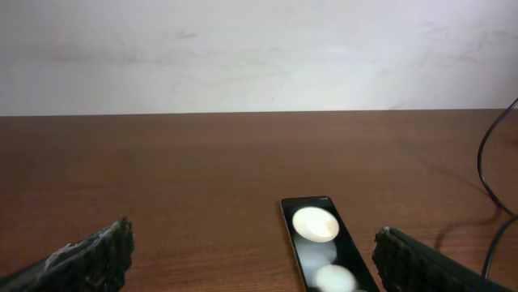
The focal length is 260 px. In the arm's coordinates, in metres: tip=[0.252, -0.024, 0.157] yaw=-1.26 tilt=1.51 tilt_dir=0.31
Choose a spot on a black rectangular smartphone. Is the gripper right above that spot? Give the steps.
Black rectangular smartphone: at (319, 248)
Where the gripper would land: below the picture
Offset right in the picture: about 0.072 m
Offset up in the picture: about 0.133 m
Picture right, in the arm's axes = (cos(yaw), sin(yaw)) = (cos(-1.26), sin(-1.26)) = (0.306, -0.952)
Picture up, in the arm's axes = (-sin(yaw), cos(yaw)) = (0.952, 0.306)
Move = offset right * picture right + offset up * picture up = 0.072 * (0.306, -0.952) + 0.133 * (0.952, 0.306) = (0.149, -0.028) m
Goal = tip + move = (0.252, -0.024) + (0.149, -0.028) = (0.401, -0.052) m
Distance to move = sqrt(0.149^2 + (-0.028)^2) = 0.152 m
Lined up (within 0.02 m)? 0.152 >= 0.02, so no
